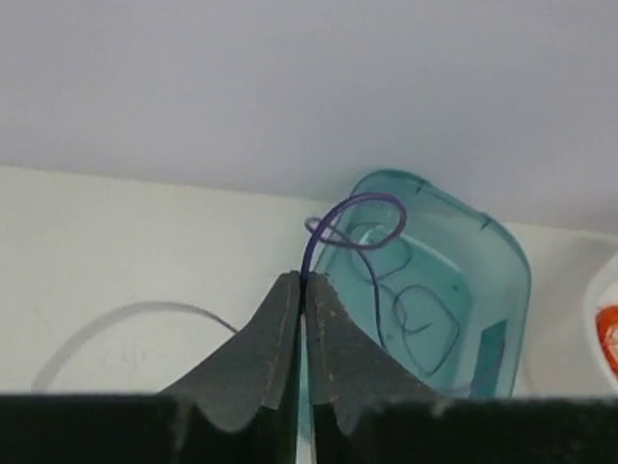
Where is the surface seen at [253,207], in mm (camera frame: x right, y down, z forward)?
(-71, -33, 788)

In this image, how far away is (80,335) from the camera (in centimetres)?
63.9

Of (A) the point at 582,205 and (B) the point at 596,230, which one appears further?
(B) the point at 596,230

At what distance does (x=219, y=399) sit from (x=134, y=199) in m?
0.696

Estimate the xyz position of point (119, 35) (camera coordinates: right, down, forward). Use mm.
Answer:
(-176, -183, 561)

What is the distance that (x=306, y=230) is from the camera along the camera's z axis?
796 millimetres

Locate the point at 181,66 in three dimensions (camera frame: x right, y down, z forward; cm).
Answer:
(-12.6, -16.4, 60.0)

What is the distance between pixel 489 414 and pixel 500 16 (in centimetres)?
61.1

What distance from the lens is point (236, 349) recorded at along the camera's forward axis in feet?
0.317

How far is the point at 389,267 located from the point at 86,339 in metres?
0.379

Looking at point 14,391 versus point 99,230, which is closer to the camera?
point 14,391

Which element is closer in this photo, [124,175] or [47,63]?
[47,63]

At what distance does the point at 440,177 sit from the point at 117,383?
1.535 feet

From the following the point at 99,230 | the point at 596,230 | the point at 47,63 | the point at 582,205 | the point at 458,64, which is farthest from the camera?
the point at 596,230

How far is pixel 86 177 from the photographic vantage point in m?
0.734

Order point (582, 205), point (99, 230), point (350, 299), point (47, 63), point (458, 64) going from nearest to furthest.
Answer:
point (47, 63)
point (458, 64)
point (99, 230)
point (350, 299)
point (582, 205)

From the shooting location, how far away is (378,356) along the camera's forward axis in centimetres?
9.1

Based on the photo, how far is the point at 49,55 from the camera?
57.5cm

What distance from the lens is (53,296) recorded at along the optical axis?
651mm

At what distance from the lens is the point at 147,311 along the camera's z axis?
673 millimetres

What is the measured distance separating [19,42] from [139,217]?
242 mm

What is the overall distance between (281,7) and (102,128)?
0.252 metres

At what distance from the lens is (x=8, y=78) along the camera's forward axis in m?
0.594
